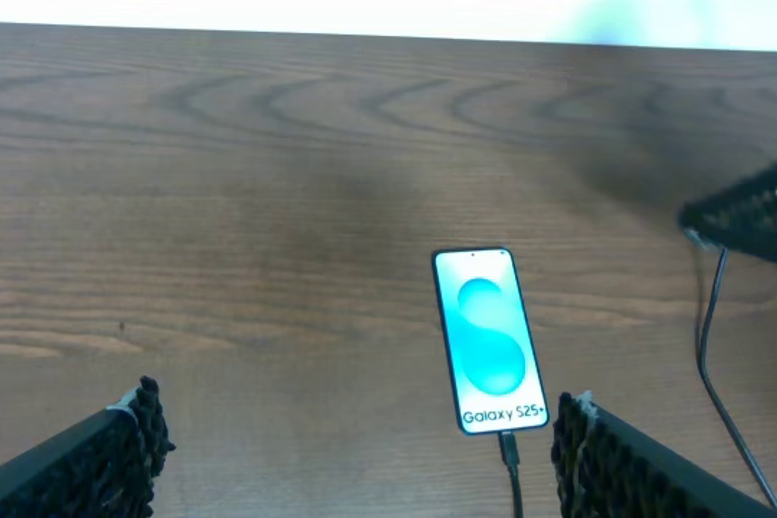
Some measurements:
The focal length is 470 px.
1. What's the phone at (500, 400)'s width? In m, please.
I'd estimate 0.074 m.
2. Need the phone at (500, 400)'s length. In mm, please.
About 156 mm.
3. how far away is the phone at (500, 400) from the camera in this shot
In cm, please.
It's roughly 37.8 cm from the lens.
